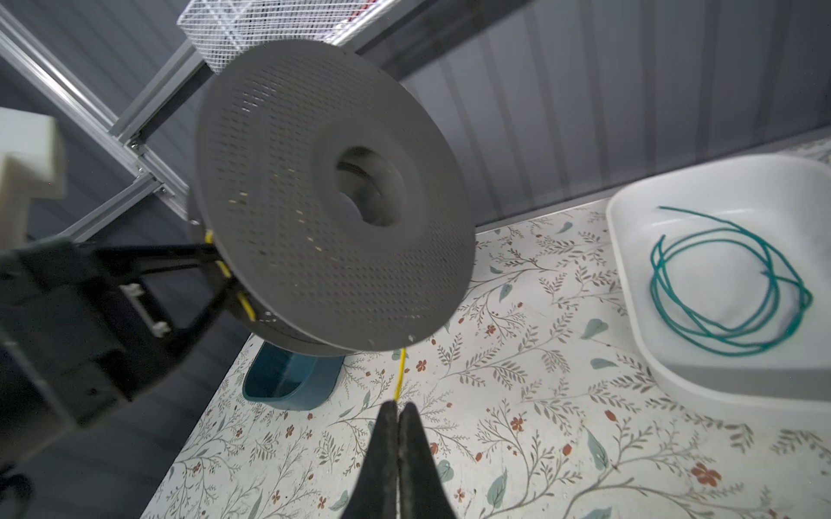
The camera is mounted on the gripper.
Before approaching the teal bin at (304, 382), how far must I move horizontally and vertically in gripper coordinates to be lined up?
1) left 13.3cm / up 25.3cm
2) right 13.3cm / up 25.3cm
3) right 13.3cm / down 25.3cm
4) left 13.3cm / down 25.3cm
4
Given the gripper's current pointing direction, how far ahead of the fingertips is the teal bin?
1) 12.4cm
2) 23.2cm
2
